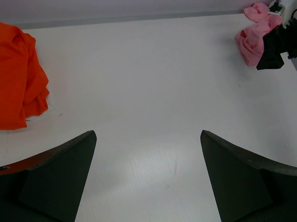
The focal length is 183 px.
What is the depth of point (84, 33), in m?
0.515
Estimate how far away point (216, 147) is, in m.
0.118
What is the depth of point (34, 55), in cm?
38.3
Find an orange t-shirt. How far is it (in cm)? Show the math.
Location: (18, 78)
Edges: (24, 33), (24, 127)
Span in pixels = 127 − 33 = 94 px
Physical span ≈ 19.3 cm
Depth = focal length × physical span / span in pixels = 183 × 19.3 / 94 = 37.6 cm
